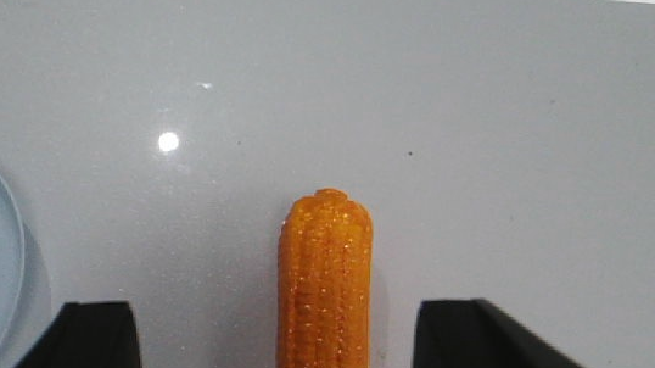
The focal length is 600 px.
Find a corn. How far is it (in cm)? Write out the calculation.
Pixel: (326, 230)
Endpoints: (278, 339), (368, 341)
Size in the image = sqrt((368 - 278)^2 + (341 - 339)^2) = 90 px
Physical size ≈ 4.0 cm
Depth = focal length * physical size / size in the image = 600 * 4.0 / 90 = 26.7 cm
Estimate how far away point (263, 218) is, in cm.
33.2
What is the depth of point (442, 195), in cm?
33.5
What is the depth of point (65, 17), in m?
0.397
